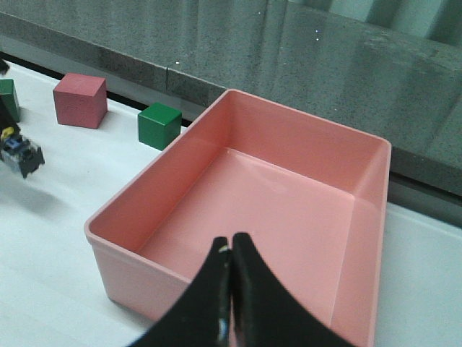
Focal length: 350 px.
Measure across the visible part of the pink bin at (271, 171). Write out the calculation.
Actual span: about 25.7 cm
Edges: (116, 194), (383, 229)
Apparent span = sqrt((383 - 116)^2 + (229 - 194)^2) = 269 px
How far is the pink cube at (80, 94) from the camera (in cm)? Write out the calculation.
Actual span: about 8.2 cm
Edges: (76, 126), (83, 75)
Apparent span = sqrt((83 - 76)^2 + (126 - 75)^2) = 51 px
Depth = focal length * actual span / apparent span = 350 * 8.2 / 51 = 56.3 cm
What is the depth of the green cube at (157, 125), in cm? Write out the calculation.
Actual span: about 6.7 cm
Edges: (150, 145), (165, 105)
Apparent span = sqrt((165 - 150)^2 + (145 - 105)^2) = 43 px
Depth = focal length * actual span / apparent span = 350 * 6.7 / 43 = 54.5 cm
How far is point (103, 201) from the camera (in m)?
0.454
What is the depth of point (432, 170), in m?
0.484
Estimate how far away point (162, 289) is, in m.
0.292
